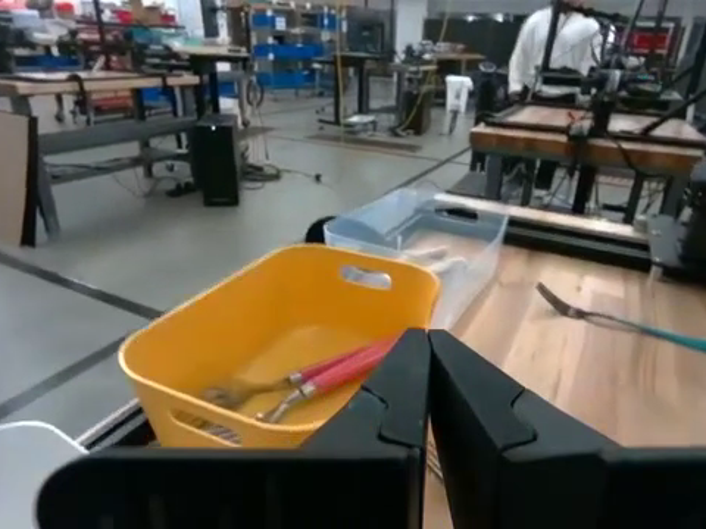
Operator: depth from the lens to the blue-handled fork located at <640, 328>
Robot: 17.4 in
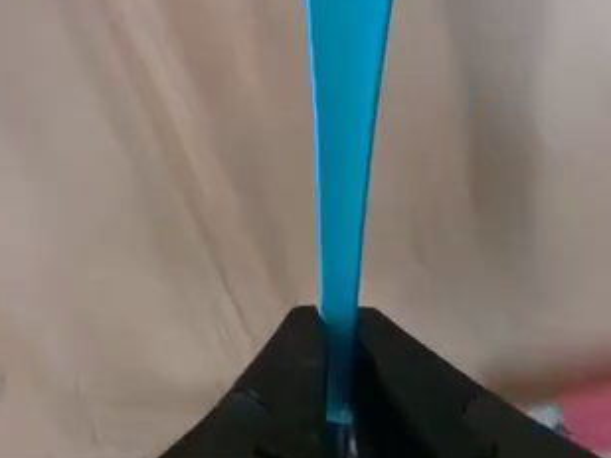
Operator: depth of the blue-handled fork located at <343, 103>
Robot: 3.4 in
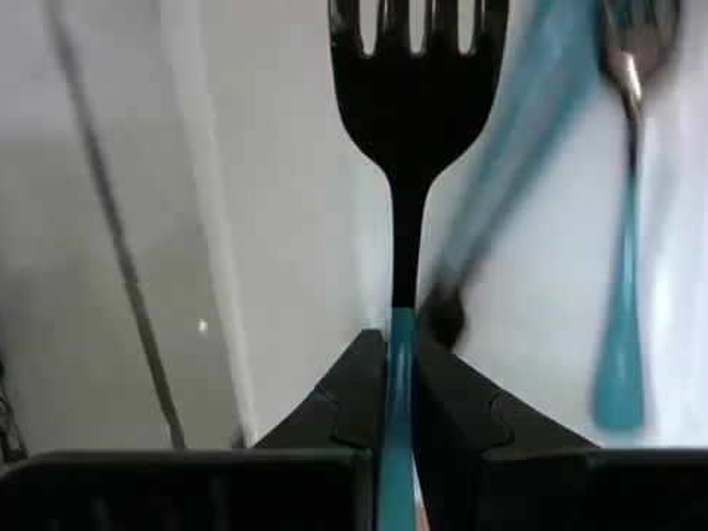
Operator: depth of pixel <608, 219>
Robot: 6.7 in
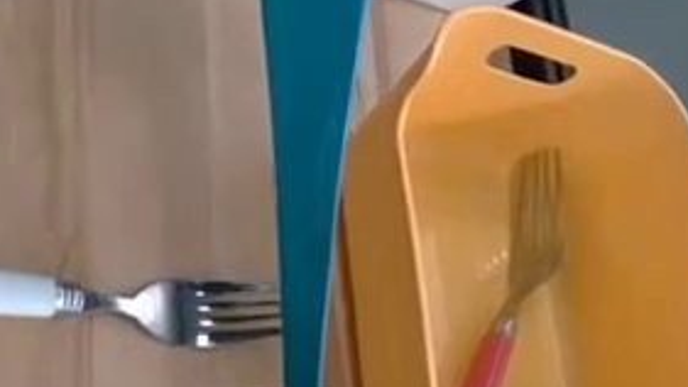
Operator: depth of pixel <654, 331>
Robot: 13.7 in
